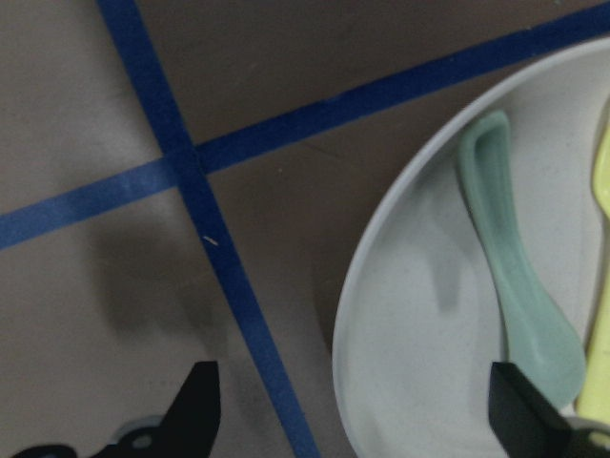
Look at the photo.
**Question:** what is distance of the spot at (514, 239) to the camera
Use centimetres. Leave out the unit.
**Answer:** 18.1

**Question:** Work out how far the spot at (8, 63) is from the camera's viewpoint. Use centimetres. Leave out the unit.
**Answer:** 14.2

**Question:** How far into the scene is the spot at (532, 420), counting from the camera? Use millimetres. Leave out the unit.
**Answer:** 109

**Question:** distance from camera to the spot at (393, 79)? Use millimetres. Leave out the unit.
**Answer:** 163

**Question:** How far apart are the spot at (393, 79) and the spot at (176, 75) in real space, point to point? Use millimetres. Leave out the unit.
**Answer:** 77

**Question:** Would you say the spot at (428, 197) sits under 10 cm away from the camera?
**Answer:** No

